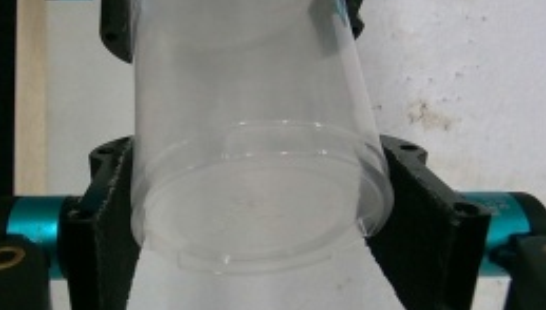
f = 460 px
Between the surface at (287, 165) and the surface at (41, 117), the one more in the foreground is the surface at (287, 165).
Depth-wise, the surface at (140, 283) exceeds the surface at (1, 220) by 11 cm.
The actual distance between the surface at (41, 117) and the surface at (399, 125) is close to 16 cm.
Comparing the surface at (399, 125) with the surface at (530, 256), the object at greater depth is the surface at (399, 125).
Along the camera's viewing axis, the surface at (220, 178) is 8 cm out.
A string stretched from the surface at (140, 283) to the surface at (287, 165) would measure 13 cm.
